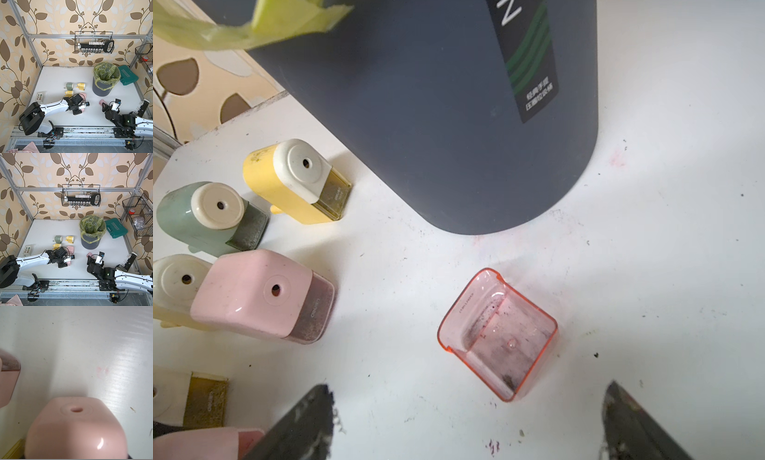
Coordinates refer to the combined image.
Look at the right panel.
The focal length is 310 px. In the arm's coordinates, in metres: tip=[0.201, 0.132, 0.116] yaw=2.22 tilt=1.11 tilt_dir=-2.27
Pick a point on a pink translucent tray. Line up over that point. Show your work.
Pink translucent tray: pixel (497, 334)
Going straight down, the gripper lands at: (547, 432)
Error right in the image ≈ -0.025 m
Error up in the image ≈ 0.053 m
Image right, in the arm's axes = (cos(yaw), sin(yaw)) = (cos(2.22), sin(2.22)) = (-0.605, 0.797)
Image up, in the arm's axes = (-sin(yaw), cos(yaw)) = (-0.797, -0.605)
Move = error right × image right + error up × image up = -0.025 × (-0.605, 0.797) + 0.053 × (-0.797, -0.605) = (-0.027, -0.052) m
Target = tip + move = (0.201, 0.132) + (-0.027, -0.052) = (0.174, 0.080) m
Distance to move = √((-0.027)² + (-0.052)²) = 0.059 m
Lined up to begin with (within 0.02 m)? 0.059 ≥ 0.02, so no
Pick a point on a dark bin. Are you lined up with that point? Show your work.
Dark bin: pixel (424, 100)
Going straight down, the gripper lands at: (547, 432)
Error right in the image ≈ -0.013 m
Error up in the image ≈ 0.118 m
Image right, in the arm's axes = (cos(yaw), sin(yaw)) = (cos(2.22), sin(2.22)) = (-0.605, 0.797)
Image up, in the arm's axes = (-sin(yaw), cos(yaw)) = (-0.797, -0.605)
Move = error right × image right + error up × image up = -0.013 × (-0.605, 0.797) + 0.118 × (-0.797, -0.605) = (-0.086, -0.082) m
Target = tip + move = (0.201, 0.132) + (-0.086, -0.082) = (0.115, 0.050) m
Distance to move = √((-0.086)² + (-0.082)²) = 0.119 m
Lined up (within 0.02 m)? 0.119 ≥ 0.02, so no
